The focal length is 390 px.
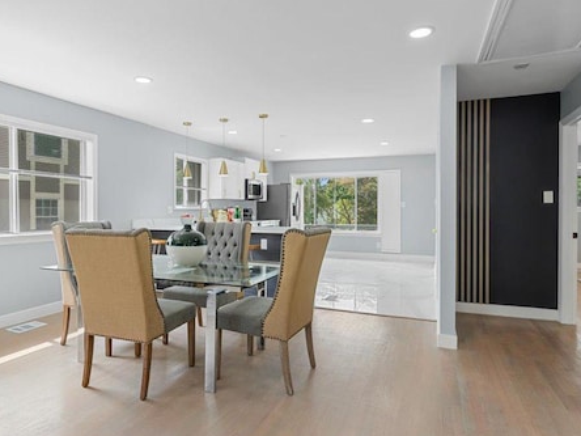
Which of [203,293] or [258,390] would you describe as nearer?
[258,390]

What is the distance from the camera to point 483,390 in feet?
8.51

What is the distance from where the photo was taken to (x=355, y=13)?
7.79 ft

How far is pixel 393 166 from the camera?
8944 mm

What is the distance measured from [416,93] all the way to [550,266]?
227cm

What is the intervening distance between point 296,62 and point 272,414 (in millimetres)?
2561

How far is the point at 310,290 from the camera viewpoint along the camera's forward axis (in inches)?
110

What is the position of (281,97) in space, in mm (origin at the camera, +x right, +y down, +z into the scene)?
(-101, -1307, 4201)

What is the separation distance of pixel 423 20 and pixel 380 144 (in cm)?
499

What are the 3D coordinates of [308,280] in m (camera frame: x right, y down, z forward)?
(0.11, 0.42, 2.67)

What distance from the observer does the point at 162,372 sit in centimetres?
274

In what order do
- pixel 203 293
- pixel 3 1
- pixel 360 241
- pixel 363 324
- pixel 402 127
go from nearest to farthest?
pixel 3 1 → pixel 203 293 → pixel 363 324 → pixel 402 127 → pixel 360 241

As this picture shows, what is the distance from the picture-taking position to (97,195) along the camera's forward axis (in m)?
4.60

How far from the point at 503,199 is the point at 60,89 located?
15.7 ft

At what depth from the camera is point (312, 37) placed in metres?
2.70

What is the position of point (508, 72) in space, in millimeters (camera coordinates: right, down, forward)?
(1922, -1291, 3540)

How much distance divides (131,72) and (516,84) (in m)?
3.64

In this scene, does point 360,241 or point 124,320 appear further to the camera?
point 360,241

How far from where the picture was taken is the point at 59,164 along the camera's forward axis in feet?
13.9

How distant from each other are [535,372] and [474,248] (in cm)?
179

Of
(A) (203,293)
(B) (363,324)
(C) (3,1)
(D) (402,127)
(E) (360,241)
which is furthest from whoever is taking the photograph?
(E) (360,241)

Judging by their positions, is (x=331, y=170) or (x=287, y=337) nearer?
(x=287, y=337)

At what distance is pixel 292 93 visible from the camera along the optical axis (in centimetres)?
407
